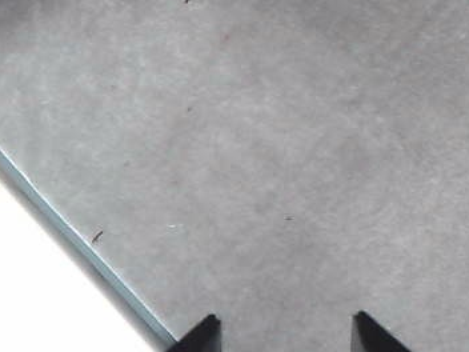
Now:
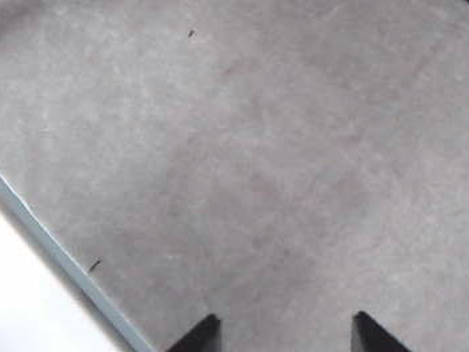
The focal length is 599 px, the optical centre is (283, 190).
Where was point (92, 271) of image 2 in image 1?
[95, 242]
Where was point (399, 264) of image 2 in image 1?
[402, 227]
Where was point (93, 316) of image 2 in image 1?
[98, 286]
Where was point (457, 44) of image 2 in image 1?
[460, 2]
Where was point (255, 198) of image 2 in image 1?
[256, 164]
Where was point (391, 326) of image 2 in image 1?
[395, 288]
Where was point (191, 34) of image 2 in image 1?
[187, 0]
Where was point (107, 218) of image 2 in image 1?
[108, 188]
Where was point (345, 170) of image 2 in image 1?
[347, 133]
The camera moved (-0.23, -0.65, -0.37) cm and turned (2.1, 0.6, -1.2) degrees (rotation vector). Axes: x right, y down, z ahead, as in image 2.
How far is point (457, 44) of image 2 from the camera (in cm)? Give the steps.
In image 1: (460, 2)
Lens distortion: small
With the camera's turn undone = (460, 2) rotated by (-2.1, -0.6, 1.2) degrees = (455, 30)
Shift in y = 30 − 44 = -14 px
Pixels from centre = 30 − 190 = -160 px
Depth = (focal length × move down − pixels from centre × move ahead) / shift = (599 × (-0.65) − (-160) × (-0.37)) / (-14) = (-389.35 − 59.2) / (-14) = -448.55 / (-14) = 32.0 cm
